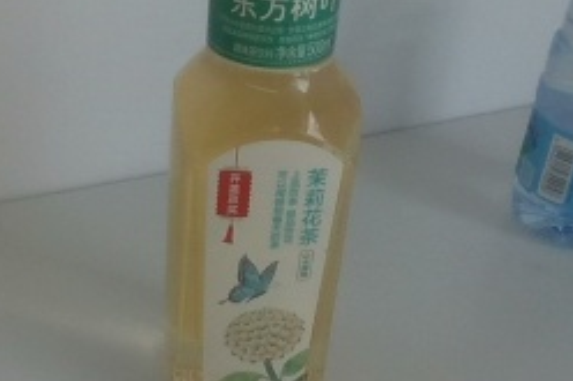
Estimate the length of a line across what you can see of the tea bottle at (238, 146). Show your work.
Actual span ≈ 5.8 cm
Endpoints: (171, 144), (356, 150)
Span in the image = √((356 - 171)² + (150 - 144)²) = 185 px
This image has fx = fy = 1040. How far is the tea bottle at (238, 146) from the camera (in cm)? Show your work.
Distance = focal length · actual span / span in the image = 1040 · 5.8 / 185 = 32.6 cm
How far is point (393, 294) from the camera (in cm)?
47.5
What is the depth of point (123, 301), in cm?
46.1
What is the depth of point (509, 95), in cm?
62.0
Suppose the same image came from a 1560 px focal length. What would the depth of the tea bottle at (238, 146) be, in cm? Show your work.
Distance = focal length · actual span / span in the image = 1560 · 5.8 / 185 = 48.9 cm
